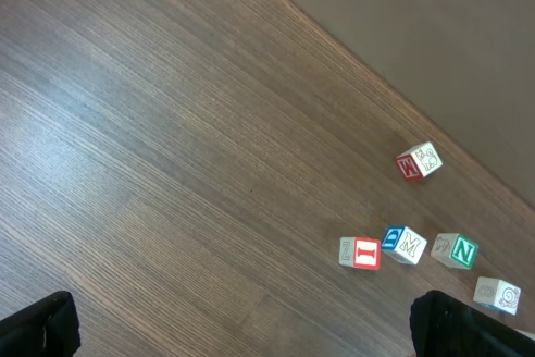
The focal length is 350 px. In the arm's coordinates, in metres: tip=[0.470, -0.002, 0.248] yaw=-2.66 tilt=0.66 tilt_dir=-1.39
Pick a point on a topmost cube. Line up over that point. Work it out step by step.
Topmost cube: at (418, 161)
Spot straight below the gripper: (190, 261)
Gap right in the picture ~ 0.239 m
Gap up in the picture ~ 0.108 m
Picture right, in the arm's axes = (cos(yaw), sin(yaw)) = (cos(-2.66), sin(-2.66)) = (-0.886, -0.463)
Picture up, in the arm's axes = (-sin(yaw), cos(yaw)) = (0.463, -0.886)
Move = gap right * picture right + gap up * picture up = 0.239 * (-0.886, -0.463) + 0.108 * (0.463, -0.886) = (-0.162, -0.206) m
Goal = tip + move = (0.470, -0.002) + (-0.162, -0.206) = (0.308, -0.208) m
Length of the move = sqrt((-0.162)**2 + (-0.206)**2) = 0.262 m
Lined up to begin with (within 0.02 m)? 0.262 >= 0.02, so no
